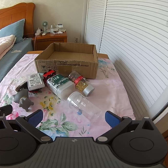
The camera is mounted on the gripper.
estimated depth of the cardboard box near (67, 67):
35.9 cm.
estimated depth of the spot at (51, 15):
119.2 cm.
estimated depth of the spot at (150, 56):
36.5 cm.
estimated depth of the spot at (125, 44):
53.6 cm.
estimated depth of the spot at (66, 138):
5.4 cm.
